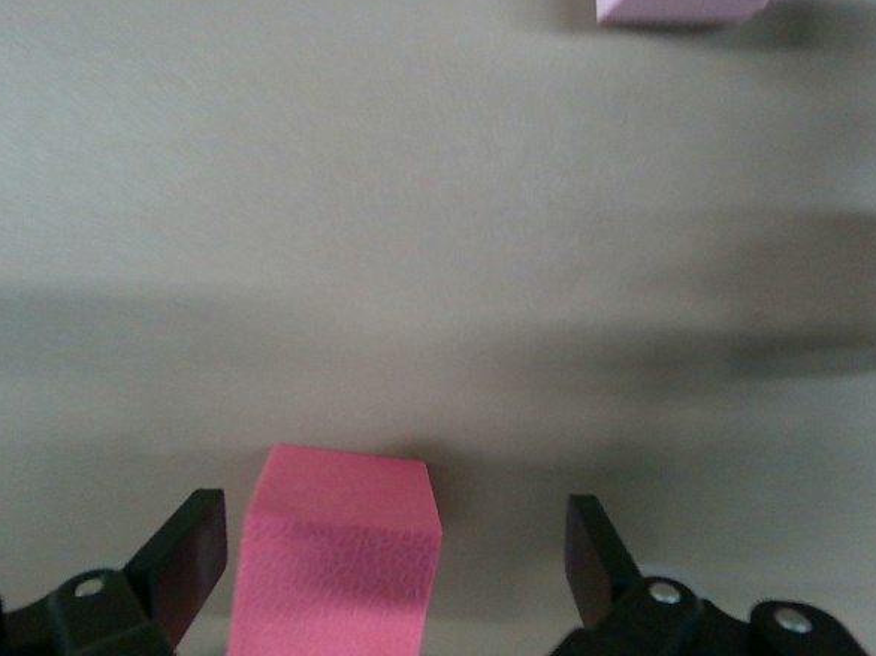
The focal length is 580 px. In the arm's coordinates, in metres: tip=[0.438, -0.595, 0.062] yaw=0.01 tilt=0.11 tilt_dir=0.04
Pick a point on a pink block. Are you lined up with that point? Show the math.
Pink block: at (341, 528)
Spot straight below the gripper: (395, 502)
Gap right in the image ≈ -0.016 m
Gap up in the image ≈ -0.002 m
Image right, in the arm's axes = (cos(yaw), sin(yaw)) = (cos(0.01), sin(0.01)) = (1.000, 0.010)
Image up, in the arm's axes = (-sin(yaw), cos(yaw)) = (-0.010, 1.000)
Move = gap right × image right + gap up × image up = -0.016 × (1.000, 0.010) + (-0.002) × (-0.010, 1.000) = (-0.016, -0.002) m
New position = tip + move = (0.438, -0.595) + (-0.016, -0.002) = (0.422, -0.597) m
Length of the move = √((-0.016)² + (-0.002)²) = 0.016 m
Lined up (within 0.02 m)? 0.016 < 0.02, so yes
